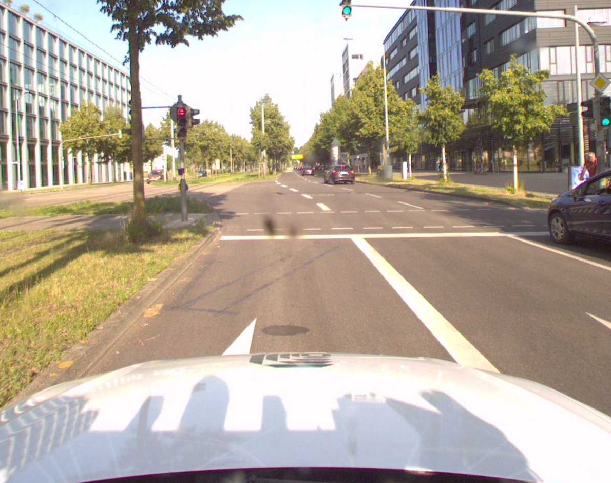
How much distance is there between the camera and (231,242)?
10023mm

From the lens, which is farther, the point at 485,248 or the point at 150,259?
the point at 485,248

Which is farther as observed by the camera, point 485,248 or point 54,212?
point 54,212

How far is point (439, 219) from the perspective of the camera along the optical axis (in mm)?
13323

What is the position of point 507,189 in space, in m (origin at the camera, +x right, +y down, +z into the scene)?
(7.99, -2.10, 20.13)

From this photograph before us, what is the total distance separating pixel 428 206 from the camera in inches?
688

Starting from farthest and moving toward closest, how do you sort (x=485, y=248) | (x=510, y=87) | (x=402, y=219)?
(x=510, y=87) → (x=402, y=219) → (x=485, y=248)

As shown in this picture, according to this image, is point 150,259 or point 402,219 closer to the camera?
point 150,259

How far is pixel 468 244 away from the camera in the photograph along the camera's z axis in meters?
9.43

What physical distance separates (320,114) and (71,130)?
34870 mm

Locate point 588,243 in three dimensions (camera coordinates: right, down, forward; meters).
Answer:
(4.76, -0.01, 8.78)

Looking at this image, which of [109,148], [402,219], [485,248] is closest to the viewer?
[485,248]

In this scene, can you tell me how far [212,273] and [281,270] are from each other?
0.99 m

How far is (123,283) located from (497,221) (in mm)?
9965

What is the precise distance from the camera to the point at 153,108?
43.3ft

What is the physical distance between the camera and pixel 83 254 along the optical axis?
8.41m

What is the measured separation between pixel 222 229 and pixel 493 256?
6.39 meters

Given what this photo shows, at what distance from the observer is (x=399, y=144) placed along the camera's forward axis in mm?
37018

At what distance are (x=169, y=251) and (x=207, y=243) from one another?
5.27ft

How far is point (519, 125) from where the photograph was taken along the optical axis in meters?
18.4

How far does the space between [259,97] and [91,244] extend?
58.1 m

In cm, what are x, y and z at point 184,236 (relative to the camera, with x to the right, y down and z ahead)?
(-243, -13, 988)

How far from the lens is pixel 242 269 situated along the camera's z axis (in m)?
7.38
